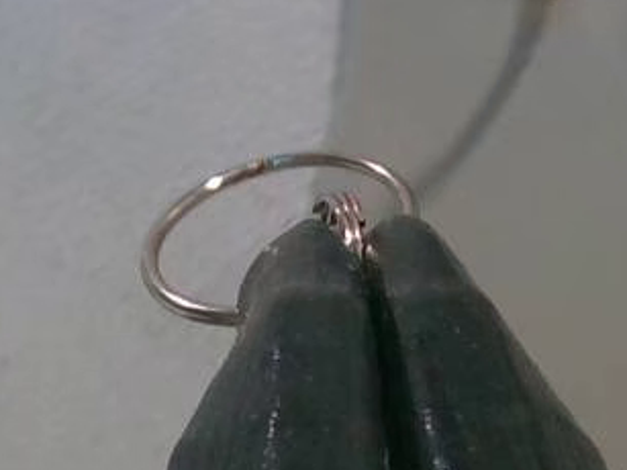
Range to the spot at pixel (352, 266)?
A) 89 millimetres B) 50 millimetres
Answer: A)
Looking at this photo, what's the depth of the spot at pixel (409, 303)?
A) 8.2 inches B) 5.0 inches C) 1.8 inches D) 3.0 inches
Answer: D)
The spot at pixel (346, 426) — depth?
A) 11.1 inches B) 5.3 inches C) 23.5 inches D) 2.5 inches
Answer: D)
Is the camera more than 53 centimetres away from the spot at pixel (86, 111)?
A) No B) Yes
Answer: A)
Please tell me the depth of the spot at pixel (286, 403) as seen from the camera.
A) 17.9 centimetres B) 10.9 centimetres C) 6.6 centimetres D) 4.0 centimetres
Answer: C)
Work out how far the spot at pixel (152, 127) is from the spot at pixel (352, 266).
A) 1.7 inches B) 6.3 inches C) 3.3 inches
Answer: B)
